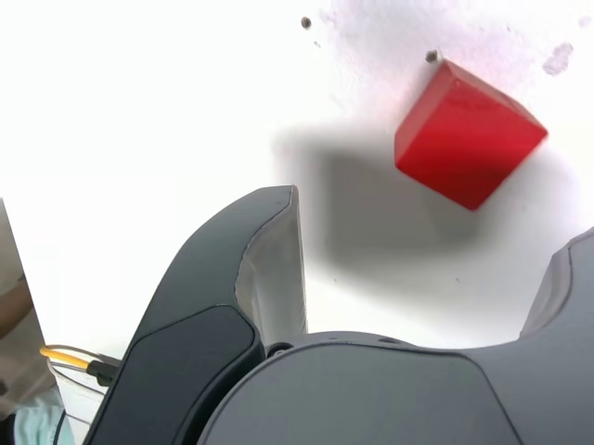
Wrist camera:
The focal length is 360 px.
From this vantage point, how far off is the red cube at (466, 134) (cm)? Approx. 13.5 cm.
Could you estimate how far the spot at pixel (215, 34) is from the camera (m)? Approx. 0.175 m.
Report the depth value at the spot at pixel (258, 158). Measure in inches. Approx. 8.1 in.
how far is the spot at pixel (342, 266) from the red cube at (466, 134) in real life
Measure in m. Approx. 0.121 m.
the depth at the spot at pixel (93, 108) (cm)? Approx. 21.3 cm.
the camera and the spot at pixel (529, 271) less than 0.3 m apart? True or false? True.
